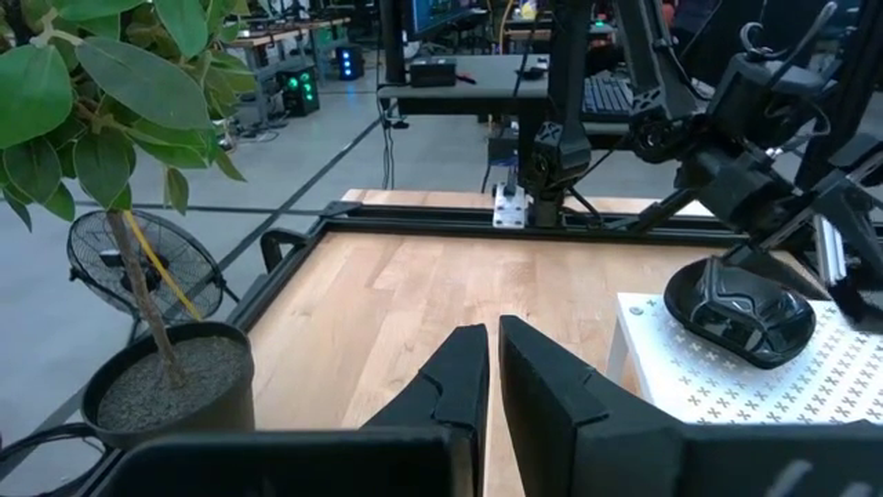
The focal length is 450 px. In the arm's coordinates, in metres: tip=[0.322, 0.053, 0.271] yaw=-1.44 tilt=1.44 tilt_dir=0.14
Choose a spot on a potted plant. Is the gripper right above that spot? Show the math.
Potted plant: at (166, 380)
Going straight down, the gripper lands: below the picture
Error right in the picture ≈ -0.246 m
Error up in the picture ≈ 0.184 m
Picture right, in the arm's axes = (cos(yaw), sin(yaw)) = (cos(-1.44), sin(-1.44)) = (0.130, -0.991)
Picture up, in the arm's axes = (-sin(yaw), cos(yaw)) = (0.991, 0.130)
Move = error right * picture right + error up * picture up = -0.246 * (0.130, -0.991) + 0.184 * (0.991, 0.130) = (0.150, 0.268) m
Goal = tip + move = (0.322, 0.053) + (0.150, 0.268) = (0.472, 0.321) m
Distance to move = sqrt(0.150^2 + 0.268^2) = 0.307 m
Lined up (within 0.02 m)? 0.307 >= 0.02, so no
